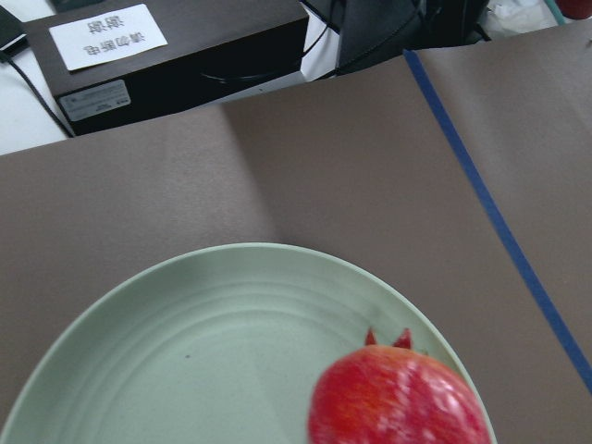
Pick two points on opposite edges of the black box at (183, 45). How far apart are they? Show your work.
True size ~ 21.8 cm
Endpoints: (46, 79), (307, 16)
Apparent size = sqrt((307 - 46)**2 + (79 - 16)**2) = 268 px
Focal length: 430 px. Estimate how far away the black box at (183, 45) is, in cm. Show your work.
Depth = focal length * true size / apparent size = 430 * 21.8 / 268 = 35.0 cm
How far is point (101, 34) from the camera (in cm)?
34.0
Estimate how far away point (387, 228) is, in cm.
27.7
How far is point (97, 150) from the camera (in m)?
0.271
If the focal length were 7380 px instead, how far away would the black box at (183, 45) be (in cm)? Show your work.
Depth = focal length * true size / apparent size = 7380 * 21.8 / 268 = 600.3 cm
